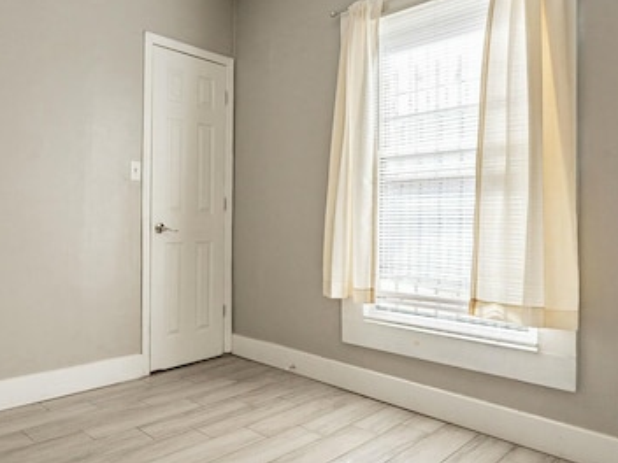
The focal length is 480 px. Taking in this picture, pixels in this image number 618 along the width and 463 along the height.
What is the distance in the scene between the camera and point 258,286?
3772mm

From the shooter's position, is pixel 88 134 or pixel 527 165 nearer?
pixel 527 165

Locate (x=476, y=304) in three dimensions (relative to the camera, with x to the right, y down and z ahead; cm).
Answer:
(81, 36, 259)

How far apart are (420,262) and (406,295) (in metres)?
0.22

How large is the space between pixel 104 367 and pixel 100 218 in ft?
3.26

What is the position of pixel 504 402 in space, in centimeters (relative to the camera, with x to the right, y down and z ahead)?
(96, 87, 264)

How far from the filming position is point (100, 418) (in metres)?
2.54

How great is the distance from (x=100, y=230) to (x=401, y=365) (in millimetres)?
2081

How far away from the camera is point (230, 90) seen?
3881mm

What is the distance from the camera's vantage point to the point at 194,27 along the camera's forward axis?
11.8ft

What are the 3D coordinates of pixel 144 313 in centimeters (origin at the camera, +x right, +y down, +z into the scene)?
(-118, 58, 330)

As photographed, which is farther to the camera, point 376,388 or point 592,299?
point 376,388

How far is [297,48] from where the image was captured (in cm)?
350

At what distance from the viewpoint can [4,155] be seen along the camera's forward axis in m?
2.53

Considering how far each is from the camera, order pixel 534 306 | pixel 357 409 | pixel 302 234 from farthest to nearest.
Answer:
pixel 302 234 > pixel 357 409 > pixel 534 306

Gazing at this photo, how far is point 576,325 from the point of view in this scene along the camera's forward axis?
235 centimetres

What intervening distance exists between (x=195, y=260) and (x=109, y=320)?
32.5 inches

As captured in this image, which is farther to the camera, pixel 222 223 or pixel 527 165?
pixel 222 223

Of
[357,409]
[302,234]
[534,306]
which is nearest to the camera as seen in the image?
[534,306]

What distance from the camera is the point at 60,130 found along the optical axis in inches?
110

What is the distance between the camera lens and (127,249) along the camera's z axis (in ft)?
10.5

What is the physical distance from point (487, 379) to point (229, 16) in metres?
3.22

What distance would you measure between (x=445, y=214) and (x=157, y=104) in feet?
6.84
